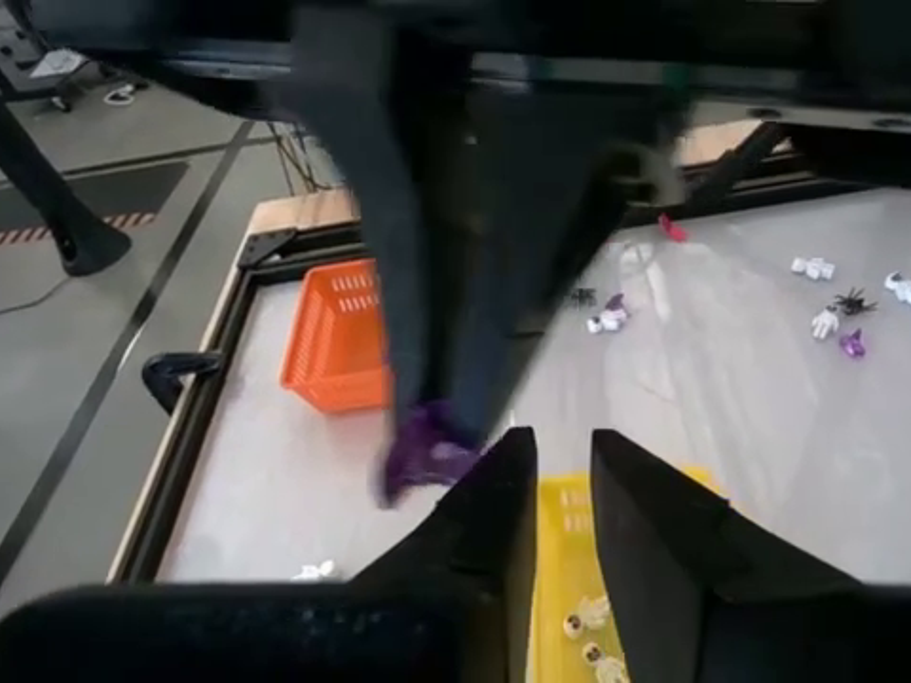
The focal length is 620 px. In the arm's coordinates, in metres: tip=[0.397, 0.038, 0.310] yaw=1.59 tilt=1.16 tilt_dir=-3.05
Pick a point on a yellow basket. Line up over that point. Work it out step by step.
Yellow basket: pixel (568, 568)
Where the gripper would land: below the picture
Error right in the picture ≈ -0.023 m
Error up in the picture ≈ 0.126 m
Picture right, in the arm's axes = (cos(yaw), sin(yaw)) = (cos(1.59), sin(1.59)) = (-0.019, 1.000)
Picture up, in the arm's axes = (-sin(yaw), cos(yaw)) = (-1.000, -0.019)
Move = error right × picture right + error up × picture up = -0.023 × (-0.019, 1.000) + 0.126 × (-1.000, -0.019) = (-0.126, -0.025) m
Goal = tip + move = (0.397, 0.038) + (-0.126, -0.025) = (0.271, 0.013) m
Length of the move = √((-0.126)² + (-0.025)²) = 0.128 m
Lined up before moving (within 0.02 m)? 0.128 ≥ 0.02, so no
